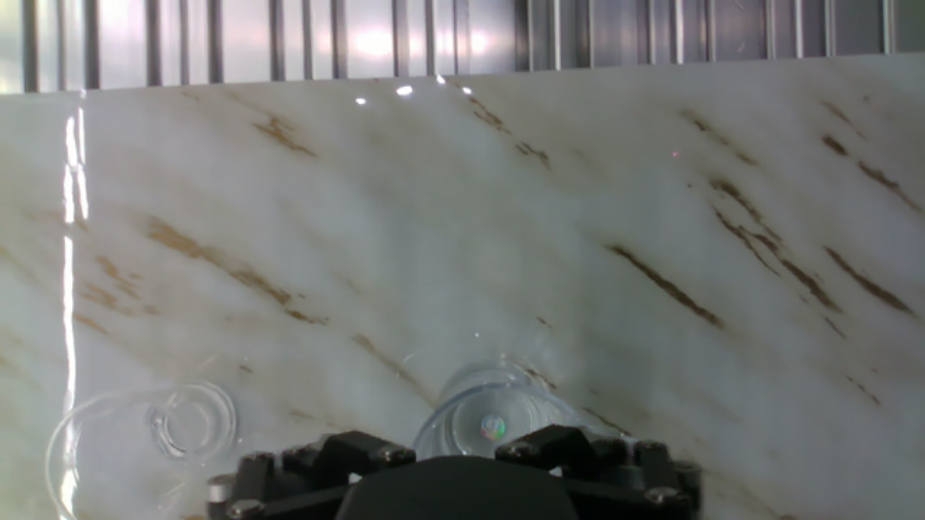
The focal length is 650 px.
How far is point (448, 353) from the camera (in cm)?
42.6
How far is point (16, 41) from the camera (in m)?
0.42
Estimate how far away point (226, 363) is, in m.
0.42
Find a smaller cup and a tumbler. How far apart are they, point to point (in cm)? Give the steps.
Smaller cup: pixel (184, 421), depth ~ 42.3 cm
Tumbler: pixel (492, 412), depth ~ 41.2 cm
Difference across the image ~ 19.8 cm
Depth difference = 42.3 - 41.2 = 1.1 cm
Total distance = sqrt(difference across the image**2 + depth difference**2) = sqrt(19.8**2 + 1.1**2) = 19.8 cm
